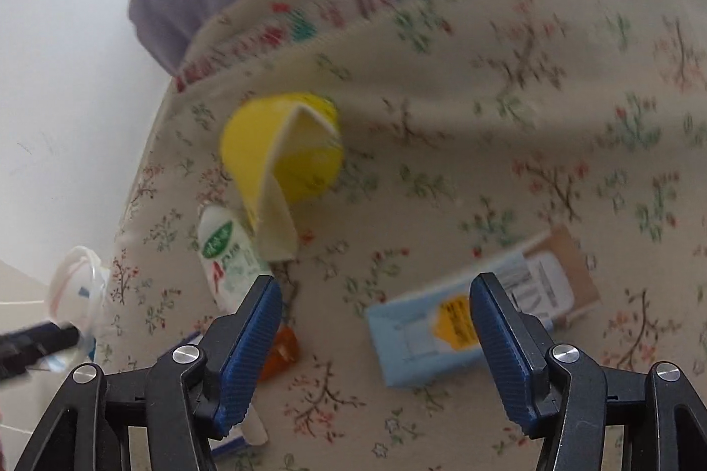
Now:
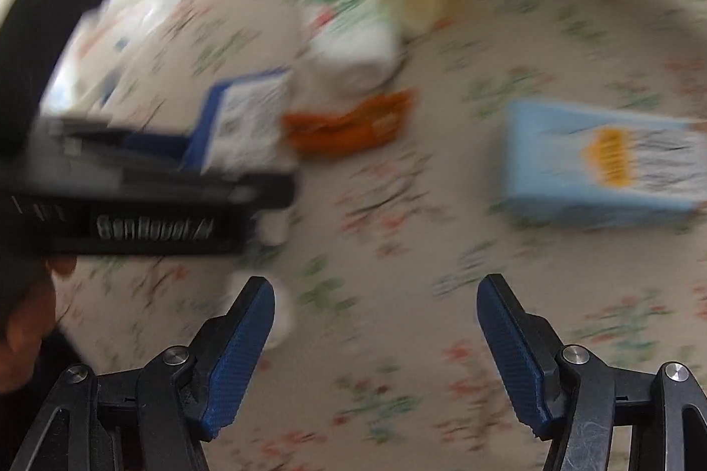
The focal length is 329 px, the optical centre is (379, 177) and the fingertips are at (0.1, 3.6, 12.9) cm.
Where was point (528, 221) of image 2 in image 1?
[420, 385]
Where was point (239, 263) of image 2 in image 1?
out of view
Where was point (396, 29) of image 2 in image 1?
[271, 264]
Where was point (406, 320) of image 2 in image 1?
out of view
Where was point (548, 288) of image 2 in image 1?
[460, 425]
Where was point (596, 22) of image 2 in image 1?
[430, 172]
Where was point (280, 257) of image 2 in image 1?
[263, 463]
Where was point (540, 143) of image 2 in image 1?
[398, 334]
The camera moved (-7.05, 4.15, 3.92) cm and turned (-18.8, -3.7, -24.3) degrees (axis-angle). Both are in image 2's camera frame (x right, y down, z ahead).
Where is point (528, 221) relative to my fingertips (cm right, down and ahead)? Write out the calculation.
Match in image 1: (420, 385)
Lens distortion: too large to triangulate
Estimated depth: about 14.0 cm
Right of the camera: about 6.9 cm
Down from the camera: about 2.0 cm
From the fingertips = (right, down, depth) - fingertips = (6.9, 2.0, 14.0) - (0.1, 3.6, 12.9) = (6.8, -1.6, 1.1) cm
Would the fingertips close on that exact spot? no
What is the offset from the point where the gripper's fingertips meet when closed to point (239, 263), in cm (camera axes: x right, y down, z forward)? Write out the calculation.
Match in image 1: out of view, so can't triangulate
Estimated depth: about 16.3 cm
Right of the camera: about -7.6 cm
Down from the camera: about 4.7 cm
From the fingertips = (right, down, depth) - fingertips = (-7.6, 4.7, 16.3) - (0.1, 3.6, 12.9) = (-7.7, 1.1, 3.4) cm
Would the fingertips close on that exact spot? no
